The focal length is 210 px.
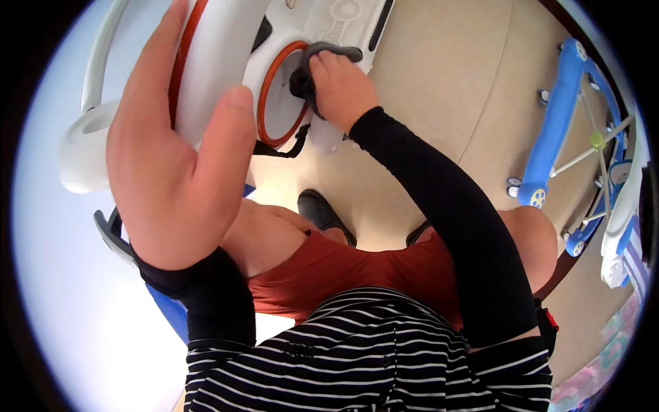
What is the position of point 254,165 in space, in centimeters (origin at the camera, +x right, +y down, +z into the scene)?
(-27.6, -17.1, 68.7)

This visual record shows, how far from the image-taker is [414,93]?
46.8cm

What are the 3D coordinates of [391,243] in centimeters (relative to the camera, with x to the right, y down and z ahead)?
(19.3, 9.8, 69.0)

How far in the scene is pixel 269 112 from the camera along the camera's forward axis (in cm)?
38.0

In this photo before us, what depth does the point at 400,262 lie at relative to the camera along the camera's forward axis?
0.45 m

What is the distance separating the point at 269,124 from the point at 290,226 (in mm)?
214

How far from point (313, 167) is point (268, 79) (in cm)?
41.6

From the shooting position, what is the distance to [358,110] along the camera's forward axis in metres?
0.28

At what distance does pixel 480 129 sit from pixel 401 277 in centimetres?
45.8

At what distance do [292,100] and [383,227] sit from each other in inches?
18.46

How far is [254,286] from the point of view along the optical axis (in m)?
0.32

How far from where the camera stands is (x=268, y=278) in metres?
0.33

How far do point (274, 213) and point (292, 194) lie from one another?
1.079ft

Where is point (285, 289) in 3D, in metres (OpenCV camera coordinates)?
(-0.084, 0.132, 0.345)

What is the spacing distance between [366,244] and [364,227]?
7.0cm

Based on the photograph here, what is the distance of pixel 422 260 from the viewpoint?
15.07 inches

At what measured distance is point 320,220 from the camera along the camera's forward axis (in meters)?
0.64

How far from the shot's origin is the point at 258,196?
0.73 m
